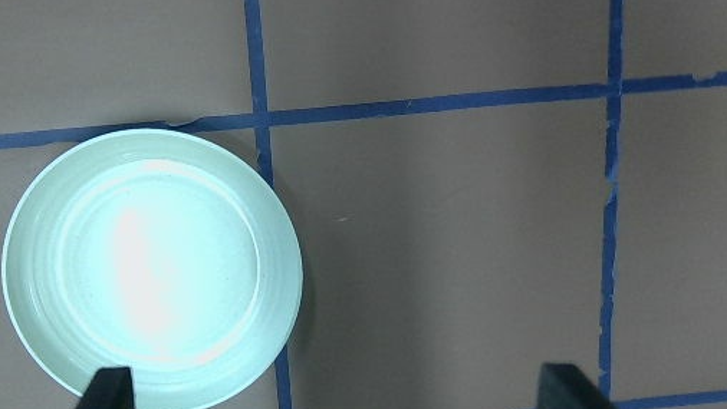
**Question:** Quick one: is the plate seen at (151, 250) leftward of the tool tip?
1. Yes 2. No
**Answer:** 1

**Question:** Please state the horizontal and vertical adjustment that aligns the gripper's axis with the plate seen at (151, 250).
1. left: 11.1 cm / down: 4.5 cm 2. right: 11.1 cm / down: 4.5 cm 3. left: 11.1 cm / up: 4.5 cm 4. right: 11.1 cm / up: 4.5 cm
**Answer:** 1

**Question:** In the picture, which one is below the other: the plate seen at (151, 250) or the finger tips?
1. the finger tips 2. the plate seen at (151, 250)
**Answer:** 1

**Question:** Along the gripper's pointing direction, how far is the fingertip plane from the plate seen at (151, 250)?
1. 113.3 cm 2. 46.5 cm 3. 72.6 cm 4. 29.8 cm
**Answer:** 4

